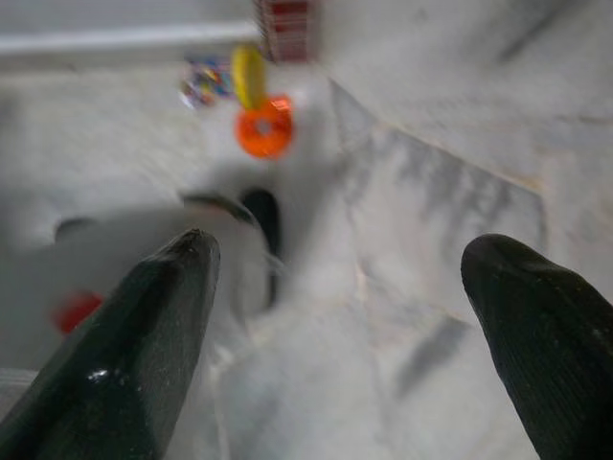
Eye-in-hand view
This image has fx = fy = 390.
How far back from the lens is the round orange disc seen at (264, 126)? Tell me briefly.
58.7 cm.
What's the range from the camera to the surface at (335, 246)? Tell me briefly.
About 63.4 cm from the camera.
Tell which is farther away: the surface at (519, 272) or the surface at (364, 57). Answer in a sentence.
The surface at (364, 57) is deeper.
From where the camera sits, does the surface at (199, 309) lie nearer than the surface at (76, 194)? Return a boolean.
true
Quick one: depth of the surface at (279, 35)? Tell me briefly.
Maybe 48.5 cm.
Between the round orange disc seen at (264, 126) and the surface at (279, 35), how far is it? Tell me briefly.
Looks like 13.8 cm.
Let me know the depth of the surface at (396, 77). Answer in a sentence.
It's 60.7 cm away.
